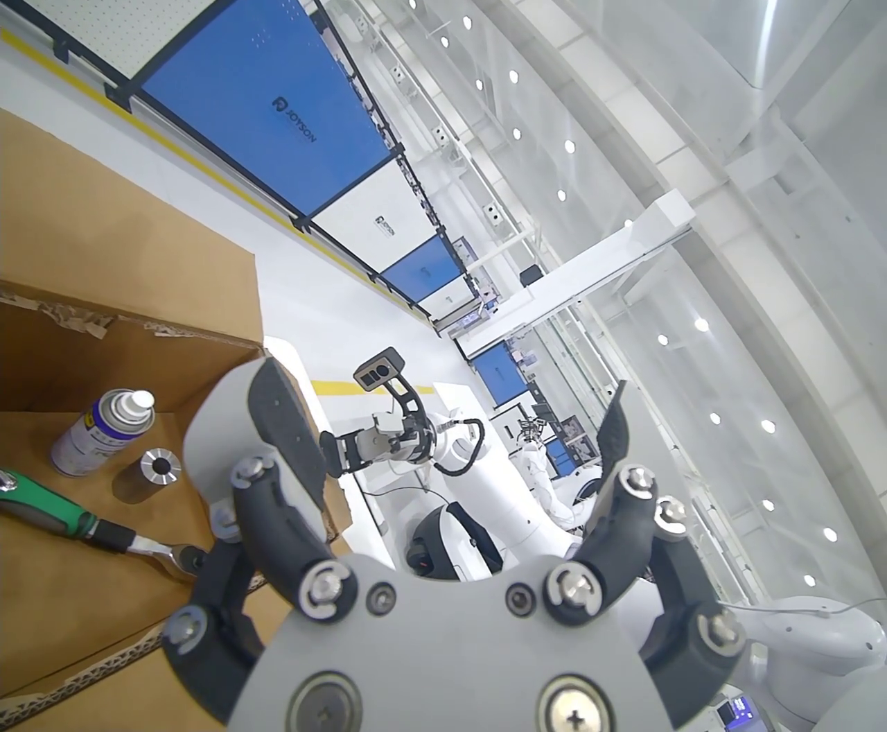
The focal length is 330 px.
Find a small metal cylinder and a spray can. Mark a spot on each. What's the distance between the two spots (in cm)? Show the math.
Small metal cylinder: pixel (158, 468), depth ~ 30.6 cm
Spray can: pixel (121, 415), depth ~ 25.0 cm
Difference across the image ~ 6.3 cm
Depth difference = 30.6 - 25.0 = 5.6 cm
Distance = sqrt(difference across the image**2 + depth difference**2) = sqrt(6.3**2 + 5.6**2) = 8.4 cm
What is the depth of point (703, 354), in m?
5.825
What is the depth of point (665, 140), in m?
4.711
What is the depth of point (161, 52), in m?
1.507
